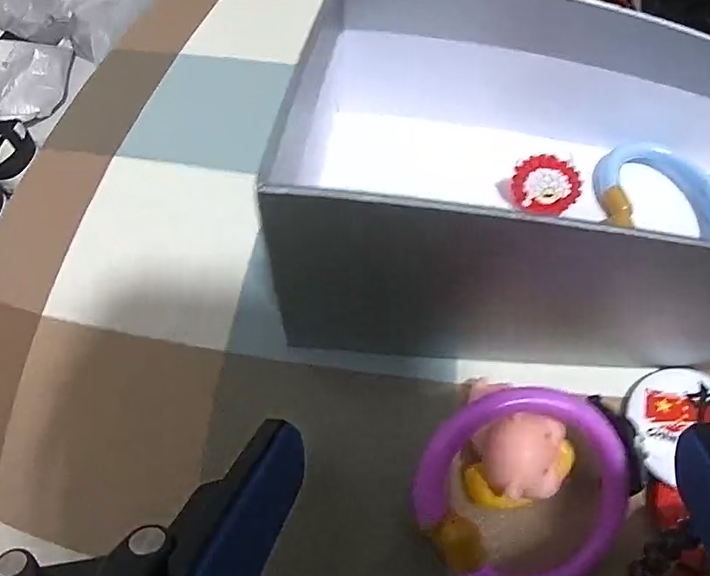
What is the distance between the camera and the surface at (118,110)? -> It's 189 mm away.
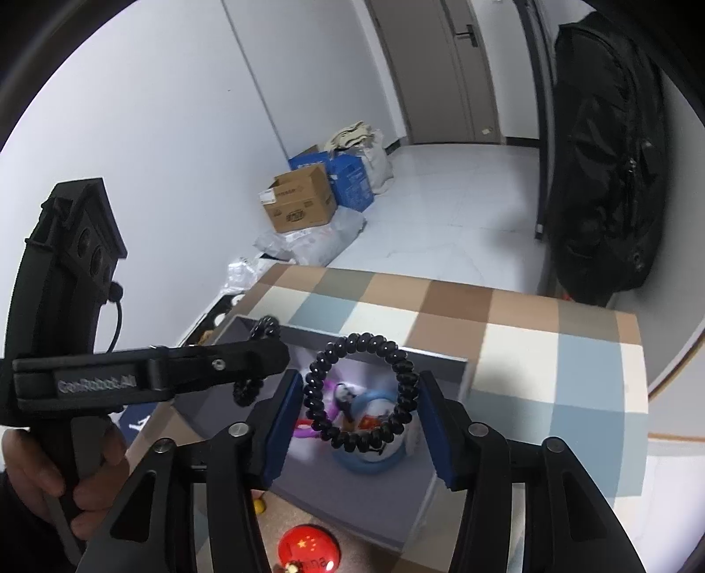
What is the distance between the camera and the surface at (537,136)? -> It's 1487 mm away.
